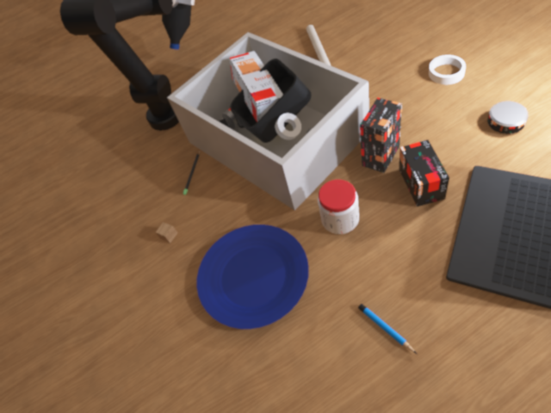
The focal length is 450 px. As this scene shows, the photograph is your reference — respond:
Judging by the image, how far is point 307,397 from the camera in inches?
33.12

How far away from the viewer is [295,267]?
98.7cm

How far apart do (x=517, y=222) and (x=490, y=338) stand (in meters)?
0.26

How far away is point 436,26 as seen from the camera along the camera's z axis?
137.0 cm

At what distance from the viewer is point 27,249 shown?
1.18 m

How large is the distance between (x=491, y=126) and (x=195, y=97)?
0.75 metres

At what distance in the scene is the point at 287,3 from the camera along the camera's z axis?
1.59 m

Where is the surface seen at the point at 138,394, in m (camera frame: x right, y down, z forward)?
(-0.274, 0.376, 0.905)

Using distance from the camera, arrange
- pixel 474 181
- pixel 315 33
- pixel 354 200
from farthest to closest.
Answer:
pixel 315 33, pixel 474 181, pixel 354 200

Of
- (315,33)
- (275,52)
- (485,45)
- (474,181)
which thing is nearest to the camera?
(474,181)

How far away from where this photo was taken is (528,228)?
3.066 feet

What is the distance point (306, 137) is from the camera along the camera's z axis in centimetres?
98.1

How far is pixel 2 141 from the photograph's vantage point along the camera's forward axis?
4.766 ft

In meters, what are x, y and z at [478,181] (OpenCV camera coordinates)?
(0.458, -0.057, 1.022)

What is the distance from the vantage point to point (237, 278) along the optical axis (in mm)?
1007

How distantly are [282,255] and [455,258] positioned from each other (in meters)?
0.36

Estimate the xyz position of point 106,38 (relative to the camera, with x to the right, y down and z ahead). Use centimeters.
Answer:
(-38.9, -38.7, 104.1)

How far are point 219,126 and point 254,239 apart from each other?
0.28 meters

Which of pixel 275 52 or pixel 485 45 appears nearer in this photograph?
pixel 275 52

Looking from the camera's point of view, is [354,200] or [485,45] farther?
[485,45]

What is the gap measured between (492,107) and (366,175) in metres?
0.35

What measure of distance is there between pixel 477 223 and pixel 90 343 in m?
0.87

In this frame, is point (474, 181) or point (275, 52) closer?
point (474, 181)
